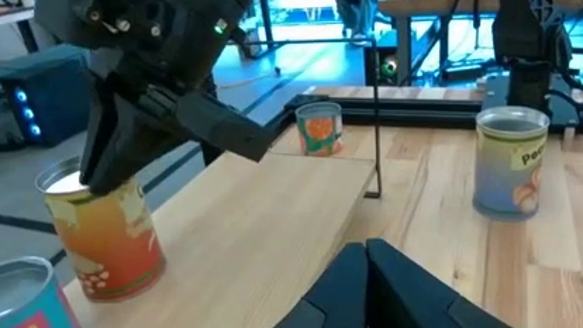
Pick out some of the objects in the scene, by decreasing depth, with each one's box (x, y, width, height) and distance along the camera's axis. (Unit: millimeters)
black computer tower: [0, 58, 93, 88]; 2998 mm
small teal orange can: [296, 101, 46, 55]; 619 mm
teal and pink can: [473, 106, 76, 115]; 426 mm

